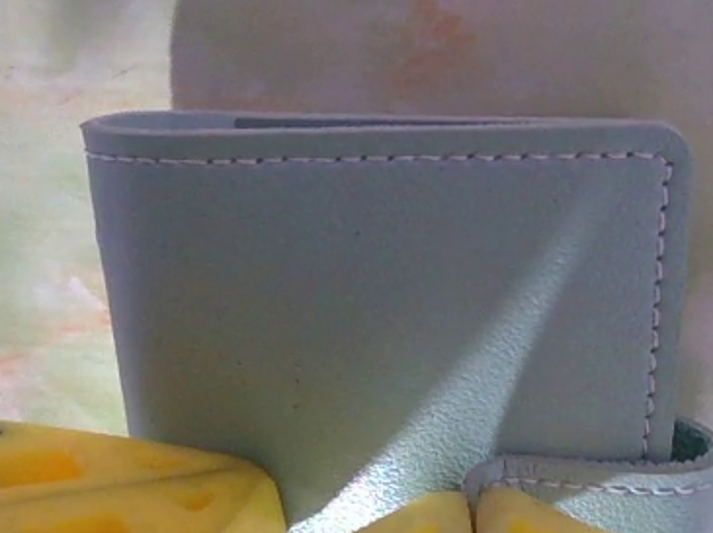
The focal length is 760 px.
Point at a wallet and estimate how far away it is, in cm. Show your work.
Location: (391, 311)
Opposite edges: (114, 334), (676, 345)
Apparent span = √((676 − 114)² + (345 − 334)²) = 562 px
True span ≈ 7.3 cm
Depth = focal length × true span / apparent span = 760 × 7.3 / 562 = 9.9 cm
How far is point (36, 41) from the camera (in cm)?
10.7
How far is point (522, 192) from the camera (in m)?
0.086
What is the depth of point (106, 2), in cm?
10.4
